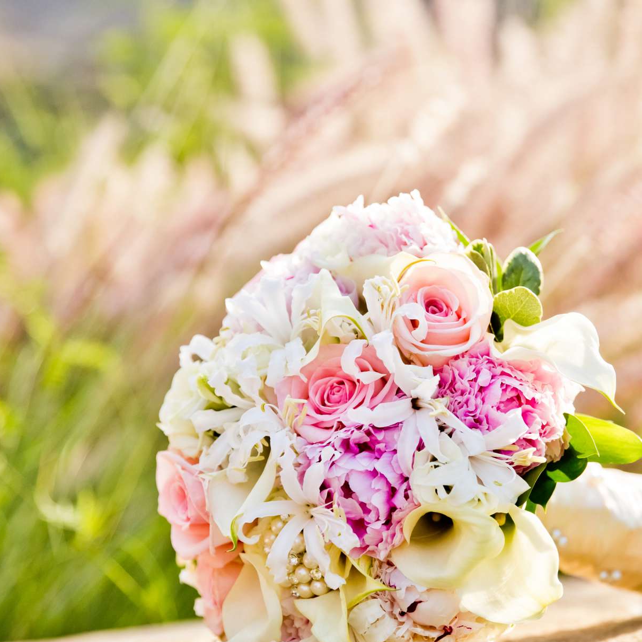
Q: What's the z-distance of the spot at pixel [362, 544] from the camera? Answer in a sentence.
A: The distance from the camera to the spot at pixel [362, 544] is 57.8 centimeters.
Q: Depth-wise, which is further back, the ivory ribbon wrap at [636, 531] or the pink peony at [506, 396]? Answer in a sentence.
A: Between the ivory ribbon wrap at [636, 531] and the pink peony at [506, 396], the object deeper in the scene is the ivory ribbon wrap.
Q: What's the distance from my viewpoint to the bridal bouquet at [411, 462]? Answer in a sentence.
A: By my estimate, the bridal bouquet at [411, 462] is 56.8 centimeters from the camera.
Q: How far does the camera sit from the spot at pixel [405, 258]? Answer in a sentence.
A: The spot at pixel [405, 258] lies at roughly 59.1 centimeters from the camera.
